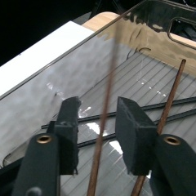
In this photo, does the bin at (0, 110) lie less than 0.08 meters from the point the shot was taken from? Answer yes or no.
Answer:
No.
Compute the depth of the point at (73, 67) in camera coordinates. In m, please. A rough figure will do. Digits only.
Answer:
0.20
